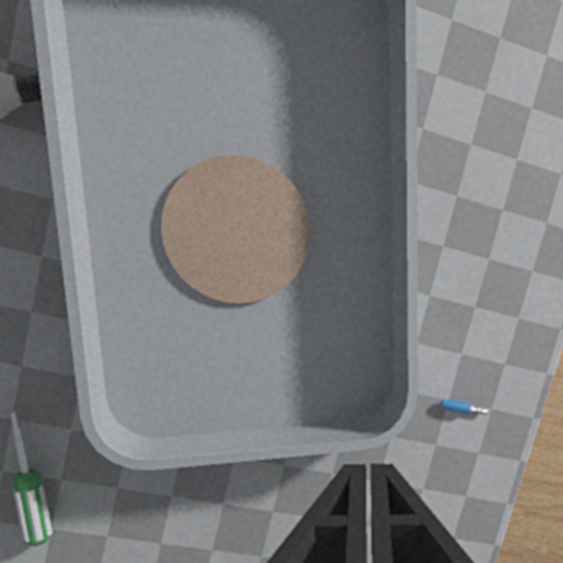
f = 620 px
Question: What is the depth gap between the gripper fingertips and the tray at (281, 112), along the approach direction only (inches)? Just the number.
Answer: 11.0

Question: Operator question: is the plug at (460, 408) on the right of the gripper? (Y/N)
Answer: Y

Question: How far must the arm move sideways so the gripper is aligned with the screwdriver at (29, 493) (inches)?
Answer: left by 8.0

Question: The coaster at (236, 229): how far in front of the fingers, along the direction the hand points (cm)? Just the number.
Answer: 26.3

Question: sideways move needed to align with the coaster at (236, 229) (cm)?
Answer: left by 7.9

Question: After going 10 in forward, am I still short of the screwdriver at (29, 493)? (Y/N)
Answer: N

